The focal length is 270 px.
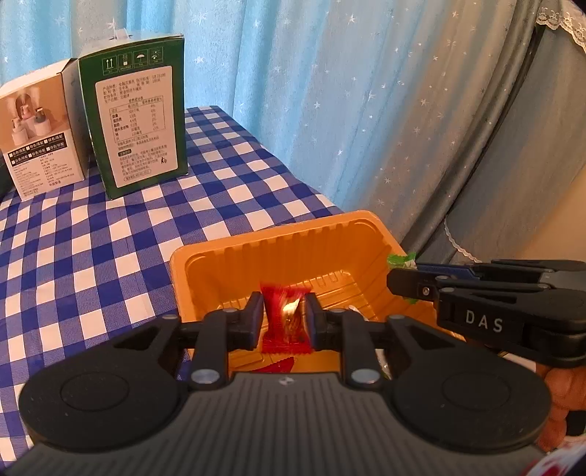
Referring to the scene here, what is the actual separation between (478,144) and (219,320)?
1.13 m

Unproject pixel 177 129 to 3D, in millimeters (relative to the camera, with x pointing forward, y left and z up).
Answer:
(324, 141, 134)

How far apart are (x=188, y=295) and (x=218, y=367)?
138 millimetres

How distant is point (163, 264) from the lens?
275 mm

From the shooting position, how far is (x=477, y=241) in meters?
0.92

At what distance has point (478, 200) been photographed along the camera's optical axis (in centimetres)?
88.0

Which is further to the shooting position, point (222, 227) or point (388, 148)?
point (388, 148)

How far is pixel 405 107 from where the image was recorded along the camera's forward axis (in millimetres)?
821

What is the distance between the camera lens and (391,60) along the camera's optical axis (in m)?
0.64

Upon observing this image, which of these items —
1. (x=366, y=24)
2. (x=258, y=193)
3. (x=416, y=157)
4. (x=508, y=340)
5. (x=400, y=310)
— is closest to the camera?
(x=508, y=340)

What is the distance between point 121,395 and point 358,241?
0.893ft

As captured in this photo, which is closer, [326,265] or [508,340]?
[508,340]

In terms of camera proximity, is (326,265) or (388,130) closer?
(326,265)

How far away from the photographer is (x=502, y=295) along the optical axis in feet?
0.29

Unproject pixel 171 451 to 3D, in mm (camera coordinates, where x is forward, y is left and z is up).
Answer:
(35, 21, -40)

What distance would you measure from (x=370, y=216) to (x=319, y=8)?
0.55 m

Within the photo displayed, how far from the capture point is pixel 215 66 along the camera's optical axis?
0.52 m

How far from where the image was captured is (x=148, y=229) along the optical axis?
0.30 metres

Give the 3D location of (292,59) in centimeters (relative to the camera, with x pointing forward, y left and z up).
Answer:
(57.9, -1.8, 42.4)

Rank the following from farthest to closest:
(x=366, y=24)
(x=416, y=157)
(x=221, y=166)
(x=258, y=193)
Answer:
(x=416, y=157) → (x=366, y=24) → (x=221, y=166) → (x=258, y=193)

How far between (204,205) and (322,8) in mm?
550

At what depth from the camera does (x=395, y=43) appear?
1.955ft

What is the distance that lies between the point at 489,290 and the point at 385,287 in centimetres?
16.8
